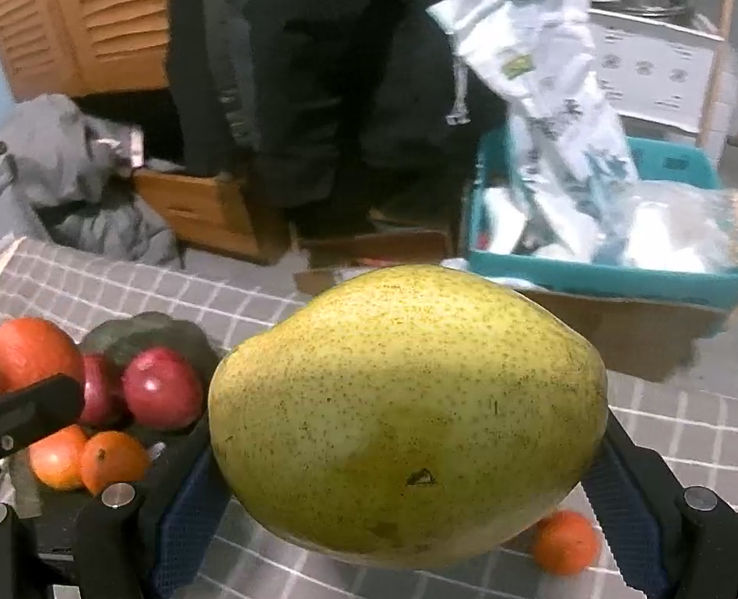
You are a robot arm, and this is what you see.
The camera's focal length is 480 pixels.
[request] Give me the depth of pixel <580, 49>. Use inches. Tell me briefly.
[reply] The depth of pixel <580, 49> is 19.6 inches.
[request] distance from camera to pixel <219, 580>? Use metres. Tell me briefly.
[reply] Relative to the camera, pixel <219, 580> sits at a depth of 0.278 metres.
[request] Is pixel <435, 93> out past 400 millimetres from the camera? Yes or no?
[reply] yes
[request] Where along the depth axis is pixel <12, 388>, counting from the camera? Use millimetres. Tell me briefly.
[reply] The depth of pixel <12, 388> is 133 millimetres.
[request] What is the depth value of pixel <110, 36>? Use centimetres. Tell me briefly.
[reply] Relative to the camera, pixel <110, 36> sits at a depth of 70.9 centimetres.
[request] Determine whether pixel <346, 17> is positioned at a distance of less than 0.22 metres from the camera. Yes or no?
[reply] no
